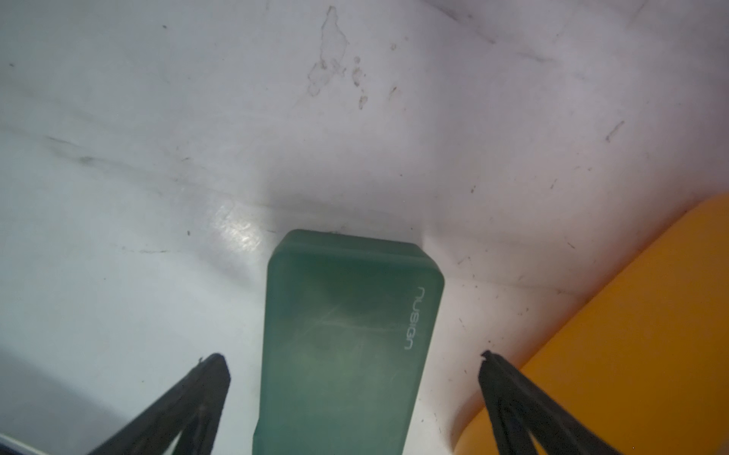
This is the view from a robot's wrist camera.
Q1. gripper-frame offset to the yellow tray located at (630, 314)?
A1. Right 11.9 cm / up 0.4 cm / forward 2.1 cm

